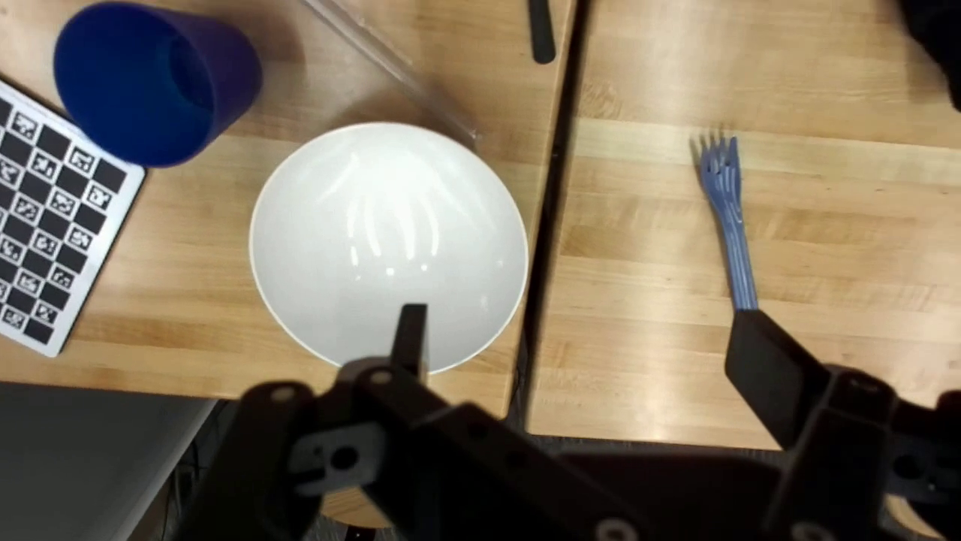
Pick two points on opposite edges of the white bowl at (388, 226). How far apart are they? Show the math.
True size ~ 17.2 cm
Edges: (250, 236), (527, 256)
Apparent size = sqrt((527 - 250)**2 + (256 - 236)**2) = 278 px
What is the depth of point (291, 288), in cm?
37.1
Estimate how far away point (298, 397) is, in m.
0.11
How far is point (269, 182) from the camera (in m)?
0.32
